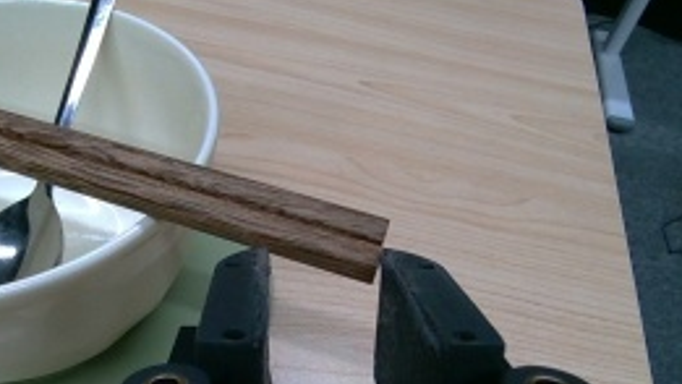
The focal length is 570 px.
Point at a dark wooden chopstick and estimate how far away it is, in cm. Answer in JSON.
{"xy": [312, 231], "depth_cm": 9.5}
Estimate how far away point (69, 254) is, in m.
0.188
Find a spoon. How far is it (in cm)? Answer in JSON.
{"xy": [11, 249], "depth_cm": 15.7}
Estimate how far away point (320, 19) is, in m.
0.323
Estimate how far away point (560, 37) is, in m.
0.330
